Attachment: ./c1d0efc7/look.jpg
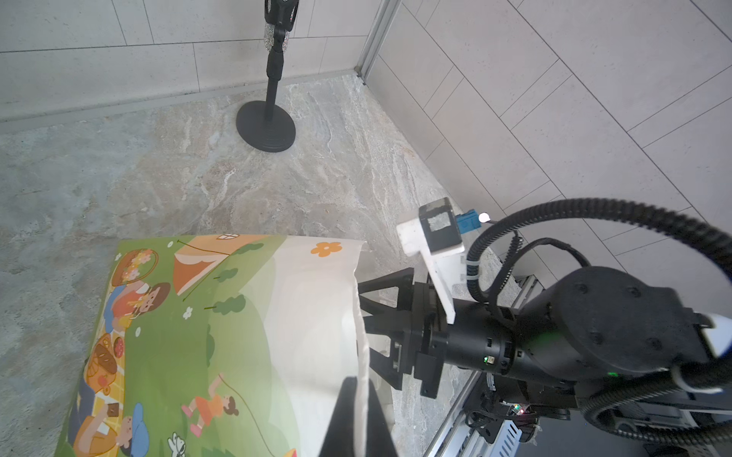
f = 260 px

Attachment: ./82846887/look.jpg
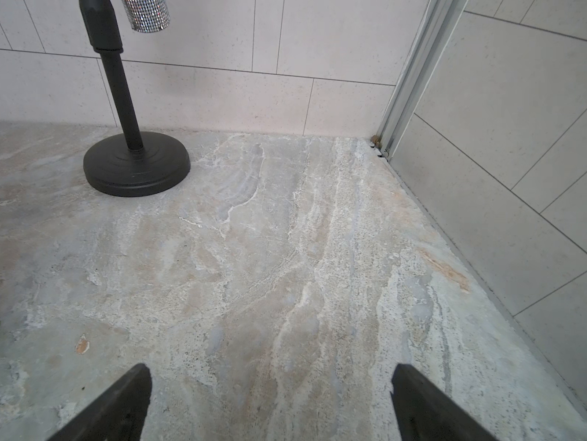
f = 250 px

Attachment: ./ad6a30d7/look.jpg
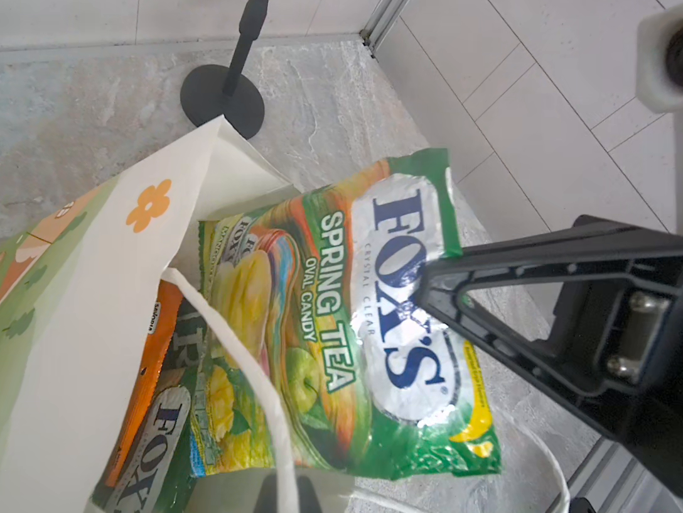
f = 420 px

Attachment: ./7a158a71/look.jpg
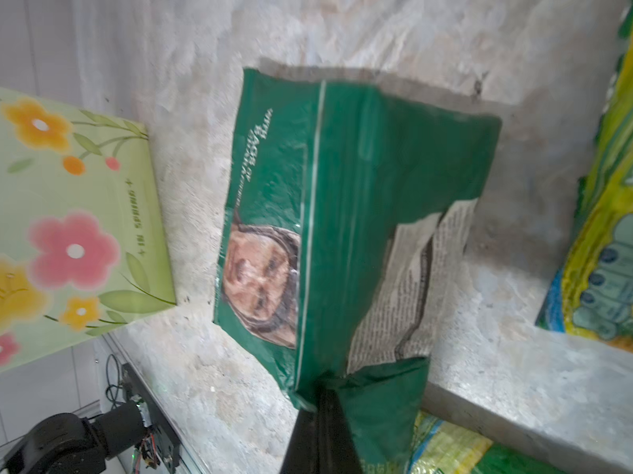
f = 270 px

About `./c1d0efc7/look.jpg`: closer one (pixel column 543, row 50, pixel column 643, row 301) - pixel column 643, row 301
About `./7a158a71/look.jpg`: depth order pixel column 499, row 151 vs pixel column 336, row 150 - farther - pixel column 499, row 151
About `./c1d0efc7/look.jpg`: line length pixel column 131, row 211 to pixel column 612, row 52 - 80.1 centimeters
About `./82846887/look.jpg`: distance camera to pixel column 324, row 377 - 16.8 centimeters
